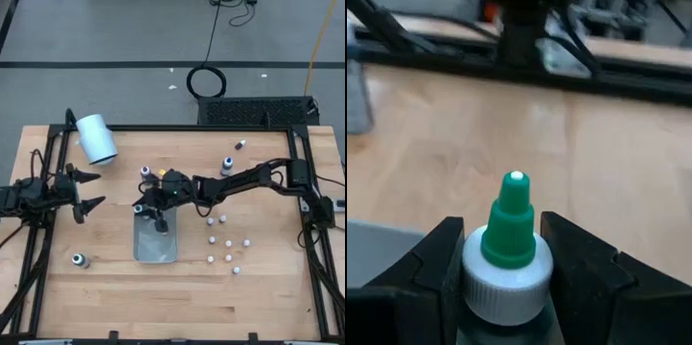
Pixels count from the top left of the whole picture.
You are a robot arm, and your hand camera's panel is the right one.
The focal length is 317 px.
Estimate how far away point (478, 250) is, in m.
0.088
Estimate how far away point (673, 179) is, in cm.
26.5
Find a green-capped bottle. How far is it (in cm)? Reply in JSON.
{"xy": [509, 249], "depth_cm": 8.2}
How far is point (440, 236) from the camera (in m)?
0.083
